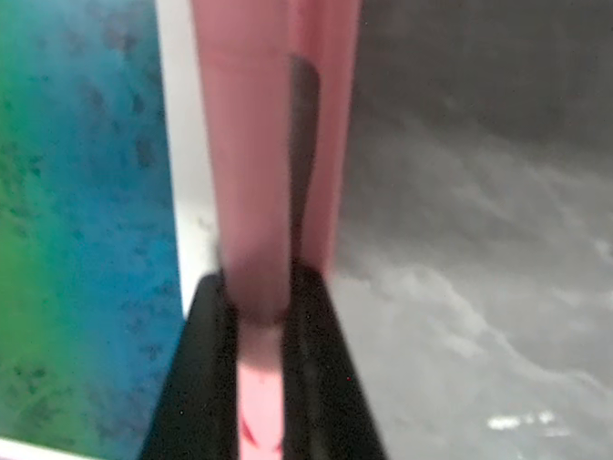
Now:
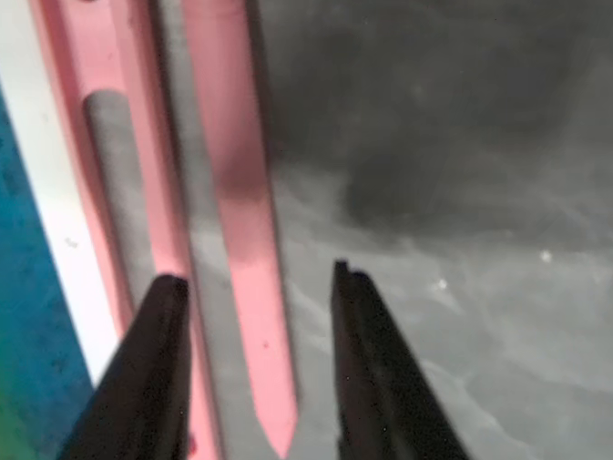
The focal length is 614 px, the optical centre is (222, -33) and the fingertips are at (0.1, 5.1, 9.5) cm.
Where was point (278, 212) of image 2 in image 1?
[454, 205]
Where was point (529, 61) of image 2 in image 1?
out of view
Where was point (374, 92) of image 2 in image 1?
out of view
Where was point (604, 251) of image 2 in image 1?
out of view
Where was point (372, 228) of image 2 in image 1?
[566, 229]
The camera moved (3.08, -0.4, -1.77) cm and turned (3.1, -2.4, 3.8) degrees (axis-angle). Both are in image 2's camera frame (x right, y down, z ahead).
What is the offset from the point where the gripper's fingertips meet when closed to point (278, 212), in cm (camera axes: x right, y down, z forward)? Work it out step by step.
Match in image 1: (454, 205)
Lens distortion: small
With the camera's turn undone = (454, 205) rotated by (-3.1, 2.4, -3.8) degrees = (507, 231)
Shift in x = 507 - 278 = 229 px
Pixels from centre = 507 - 222 = 285 px
Depth = (focal length * move right - pixels from centre * move ahead) / shift = (614 * 3.08 - 285 * (-1.77)) / 229 = (1891.12 - (-504.45)) / 229 = 2395.57 / 229 = 10.5 cm
Right of the camera: about 0.9 cm
Down from the camera: about 3.9 cm
Offset = (right, down, depth) - fingertips = (0.9, 3.9, 10.5) - (0.1, 5.1, 9.5) = (0.8, -1.2, 1.0) cm
Between the fingers? maybe
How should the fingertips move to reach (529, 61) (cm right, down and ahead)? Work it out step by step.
Match in image 1: out of view, so can't triangulate
Depth by eye: about 8.3 cm
Right of the camera = (x - centre x) * depth / focal length = (529 - 222) * 8.3 / 614 = 4.2 cm
Down from the camera = (y - centre y) * depth / focal length = (61 - (-33)) * 8.3 / 614 = 1.3 cm
Offset = (right, down, depth) - fingertips = (4.2, 1.3, 8.3) - (0.1, 5.1, 9.5) = (4.1, -3.8, -1.2) cm
Between the fingers? no
